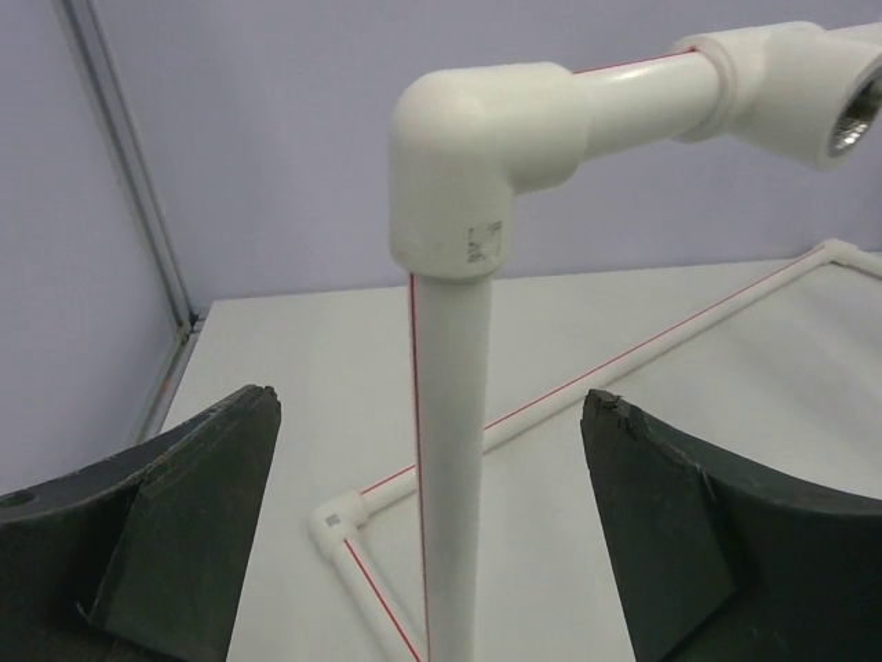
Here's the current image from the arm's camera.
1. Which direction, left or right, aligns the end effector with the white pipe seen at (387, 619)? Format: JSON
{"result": "left"}
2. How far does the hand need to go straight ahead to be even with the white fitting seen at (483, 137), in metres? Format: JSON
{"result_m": 0.034}
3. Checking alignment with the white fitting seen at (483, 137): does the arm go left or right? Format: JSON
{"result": "right"}
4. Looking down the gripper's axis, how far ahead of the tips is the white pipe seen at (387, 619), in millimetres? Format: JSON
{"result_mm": 10}
